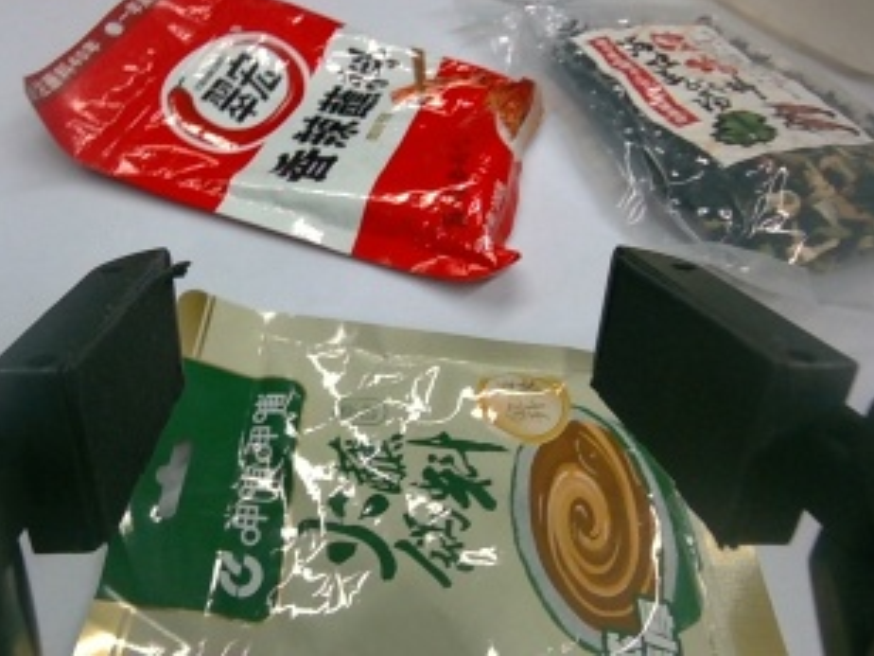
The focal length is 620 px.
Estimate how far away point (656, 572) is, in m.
0.17
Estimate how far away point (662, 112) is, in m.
0.29
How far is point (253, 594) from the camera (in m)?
0.16
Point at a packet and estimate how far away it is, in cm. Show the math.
Location: (324, 134)
Endpoints: (76, 47), (514, 196)
Size in the image = sqrt((514 - 76)**2 + (196 - 47)**2) = 463 px
True size ~ 20.9 cm
Depth = focal length * true size / size in the image = 620 * 20.9 / 463 = 28.0 cm
